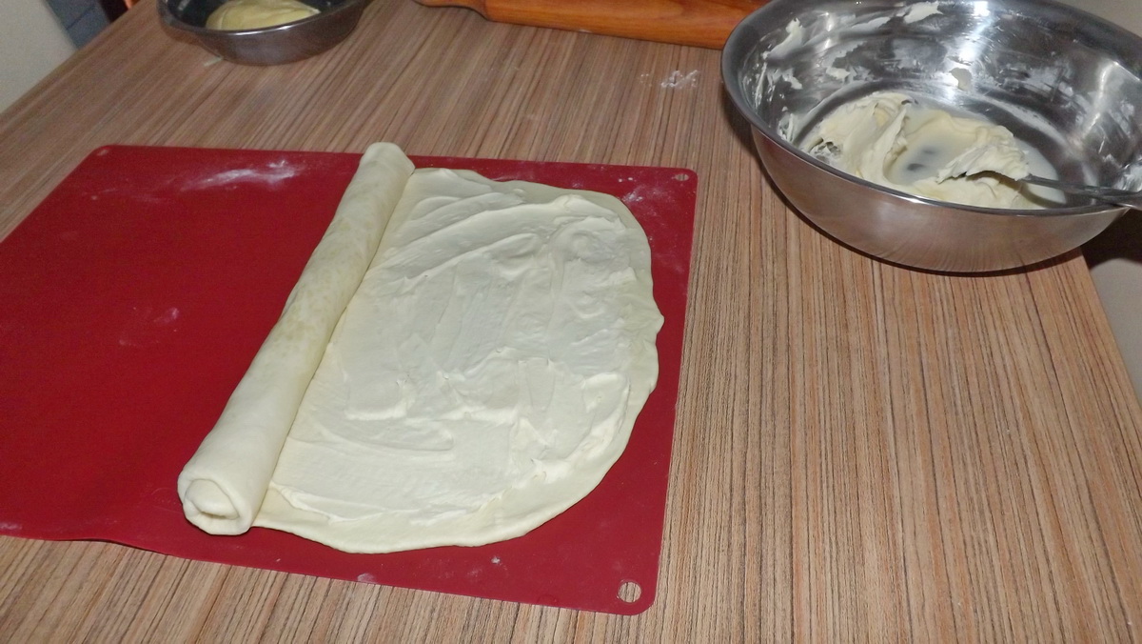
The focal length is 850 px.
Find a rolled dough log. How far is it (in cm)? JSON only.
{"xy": [291, 356], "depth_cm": 47.1}
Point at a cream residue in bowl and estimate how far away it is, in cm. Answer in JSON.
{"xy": [926, 151], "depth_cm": 56.6}
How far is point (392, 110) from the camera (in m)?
0.69
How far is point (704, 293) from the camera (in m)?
0.54
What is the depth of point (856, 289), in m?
0.54
